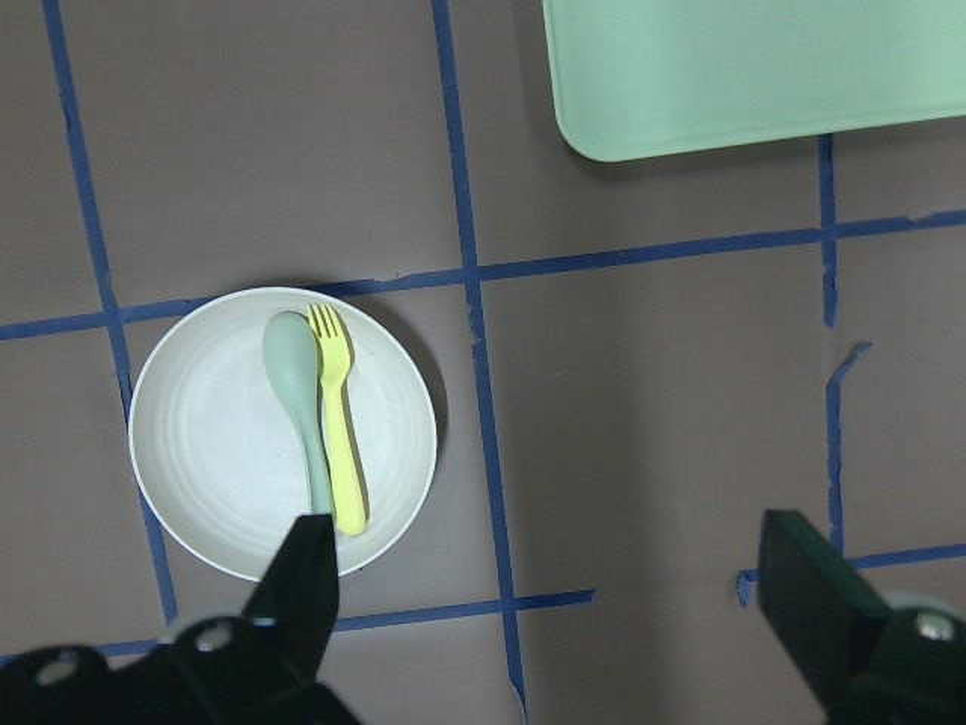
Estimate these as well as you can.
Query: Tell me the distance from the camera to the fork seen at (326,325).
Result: 45.4 cm
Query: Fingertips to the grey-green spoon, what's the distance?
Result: 32.9 cm
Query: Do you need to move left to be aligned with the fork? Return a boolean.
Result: true
